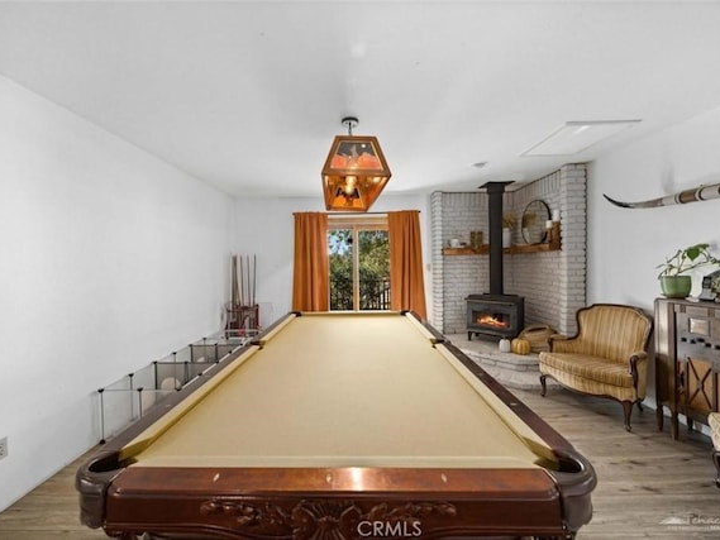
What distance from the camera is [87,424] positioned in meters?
2.49

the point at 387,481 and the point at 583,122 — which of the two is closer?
the point at 387,481

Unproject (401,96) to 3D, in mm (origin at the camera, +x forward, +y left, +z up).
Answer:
(2239, -250, 1056)

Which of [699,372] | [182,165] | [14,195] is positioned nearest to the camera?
[14,195]

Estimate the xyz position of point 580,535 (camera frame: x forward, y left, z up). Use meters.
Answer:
(1.79, -1.05, -1.27)

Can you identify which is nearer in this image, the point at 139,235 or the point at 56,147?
the point at 56,147

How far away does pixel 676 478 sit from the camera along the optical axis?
224 centimetres

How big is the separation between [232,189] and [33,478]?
3654mm

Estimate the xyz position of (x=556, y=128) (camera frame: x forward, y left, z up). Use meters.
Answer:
(2.90, -1.52, 1.10)

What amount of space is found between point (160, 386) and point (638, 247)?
14.9 ft

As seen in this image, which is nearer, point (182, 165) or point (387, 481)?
point (387, 481)

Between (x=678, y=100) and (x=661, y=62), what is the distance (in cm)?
73

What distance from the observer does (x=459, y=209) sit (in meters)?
5.50

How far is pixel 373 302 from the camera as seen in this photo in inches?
232

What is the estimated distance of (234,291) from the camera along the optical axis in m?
5.34

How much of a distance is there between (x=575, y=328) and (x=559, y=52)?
3.22 meters

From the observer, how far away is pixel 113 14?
1.45 metres

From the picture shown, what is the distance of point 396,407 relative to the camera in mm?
1366

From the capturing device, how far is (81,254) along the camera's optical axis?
245 centimetres

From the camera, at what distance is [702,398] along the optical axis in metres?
2.53

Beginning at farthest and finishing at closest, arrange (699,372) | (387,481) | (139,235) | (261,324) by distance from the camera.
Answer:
1. (261,324)
2. (139,235)
3. (699,372)
4. (387,481)

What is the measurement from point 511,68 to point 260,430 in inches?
83.0

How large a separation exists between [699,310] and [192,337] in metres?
4.52
